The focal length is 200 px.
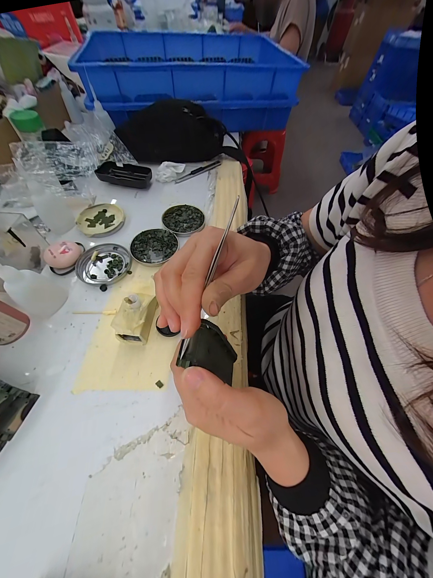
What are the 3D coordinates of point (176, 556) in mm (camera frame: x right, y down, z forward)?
(-34, 227, 172)

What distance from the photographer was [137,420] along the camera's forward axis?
0.22m

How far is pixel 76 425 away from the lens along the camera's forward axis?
214 millimetres

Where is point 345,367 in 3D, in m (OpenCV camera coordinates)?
(0.116, 0.071, 0.182)

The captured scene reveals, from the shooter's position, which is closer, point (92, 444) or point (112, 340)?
point (92, 444)

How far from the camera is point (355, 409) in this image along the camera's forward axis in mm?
163

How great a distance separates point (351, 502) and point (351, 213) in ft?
0.92

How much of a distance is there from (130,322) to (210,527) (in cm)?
20.3

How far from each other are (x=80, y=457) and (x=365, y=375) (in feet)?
0.92

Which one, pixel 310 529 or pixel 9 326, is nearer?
pixel 310 529

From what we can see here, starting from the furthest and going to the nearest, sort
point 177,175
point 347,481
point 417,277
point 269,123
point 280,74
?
point 269,123, point 280,74, point 177,175, point 347,481, point 417,277

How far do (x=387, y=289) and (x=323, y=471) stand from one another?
17.4 cm

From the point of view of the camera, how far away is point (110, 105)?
0.48 metres

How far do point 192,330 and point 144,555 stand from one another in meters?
0.20

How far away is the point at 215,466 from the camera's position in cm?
19.9

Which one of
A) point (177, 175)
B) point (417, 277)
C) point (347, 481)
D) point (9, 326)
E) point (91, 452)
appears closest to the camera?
point (417, 277)

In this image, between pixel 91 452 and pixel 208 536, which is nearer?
pixel 208 536

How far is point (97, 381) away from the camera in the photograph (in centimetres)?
23.6

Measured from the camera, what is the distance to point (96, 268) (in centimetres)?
31.9

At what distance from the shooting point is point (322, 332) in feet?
0.70

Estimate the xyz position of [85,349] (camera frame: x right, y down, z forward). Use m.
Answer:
(-0.166, 0.077, 0.256)

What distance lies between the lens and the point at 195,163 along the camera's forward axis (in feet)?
1.62

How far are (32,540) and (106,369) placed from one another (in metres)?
0.14
